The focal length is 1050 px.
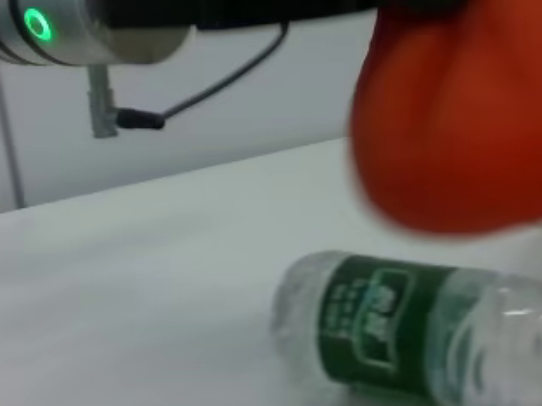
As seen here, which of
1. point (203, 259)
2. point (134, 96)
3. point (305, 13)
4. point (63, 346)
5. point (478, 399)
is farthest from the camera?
point (134, 96)

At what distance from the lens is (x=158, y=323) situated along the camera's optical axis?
585 millimetres

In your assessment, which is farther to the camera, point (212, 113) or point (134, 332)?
point (212, 113)

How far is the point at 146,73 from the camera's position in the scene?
0.868 m

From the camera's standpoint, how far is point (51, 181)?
2.846 ft

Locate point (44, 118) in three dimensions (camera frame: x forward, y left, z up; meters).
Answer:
(0.854, 0.185, 0.069)

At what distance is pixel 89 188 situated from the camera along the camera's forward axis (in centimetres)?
87.7

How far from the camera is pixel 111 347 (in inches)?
22.13

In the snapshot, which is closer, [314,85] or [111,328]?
[111,328]

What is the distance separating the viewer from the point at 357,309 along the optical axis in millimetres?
445

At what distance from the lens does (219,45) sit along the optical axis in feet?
2.886

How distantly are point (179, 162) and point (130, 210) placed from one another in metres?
0.113

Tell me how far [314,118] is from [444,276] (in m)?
0.493

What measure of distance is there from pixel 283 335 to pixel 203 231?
26.2cm

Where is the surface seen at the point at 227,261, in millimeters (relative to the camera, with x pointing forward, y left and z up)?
(664, 27, -37)

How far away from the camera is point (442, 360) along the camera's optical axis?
1.391 ft

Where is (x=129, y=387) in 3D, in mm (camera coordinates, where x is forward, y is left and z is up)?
(515, 69, -90)

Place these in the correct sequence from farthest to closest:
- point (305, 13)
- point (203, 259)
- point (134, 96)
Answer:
point (134, 96) > point (203, 259) > point (305, 13)

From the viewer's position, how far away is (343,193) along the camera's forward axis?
769 mm

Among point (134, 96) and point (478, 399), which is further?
point (134, 96)

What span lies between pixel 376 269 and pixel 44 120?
47.0 cm

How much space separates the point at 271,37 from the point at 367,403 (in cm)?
48.3

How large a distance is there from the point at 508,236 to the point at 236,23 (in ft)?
1.122
